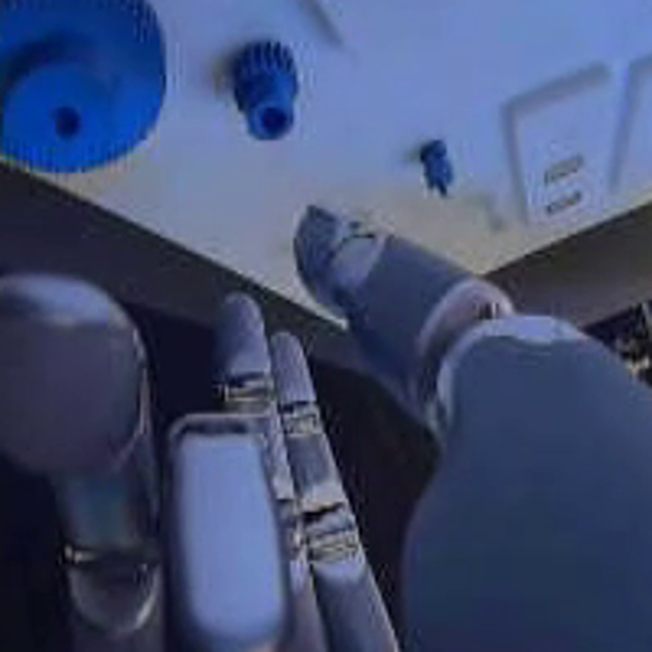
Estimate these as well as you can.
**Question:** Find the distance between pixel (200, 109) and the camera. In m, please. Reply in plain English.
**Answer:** The camera is separated from pixel (200, 109) by 0.158 meters.

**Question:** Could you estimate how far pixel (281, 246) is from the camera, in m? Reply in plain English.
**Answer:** Seen from the camera, pixel (281, 246) lies at a depth of 0.249 meters.

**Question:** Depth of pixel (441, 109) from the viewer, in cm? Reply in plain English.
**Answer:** Measured from the camera, pixel (441, 109) is 18.4 centimeters away.

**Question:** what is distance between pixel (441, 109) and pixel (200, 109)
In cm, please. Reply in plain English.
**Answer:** The estimated distance from pixel (200, 109) to pixel (441, 109) is 9.9 centimeters.

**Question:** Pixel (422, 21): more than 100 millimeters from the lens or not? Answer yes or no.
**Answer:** yes

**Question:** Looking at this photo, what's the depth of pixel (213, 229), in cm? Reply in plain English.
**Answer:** Pixel (213, 229) is at a depth of 22.0 centimeters.

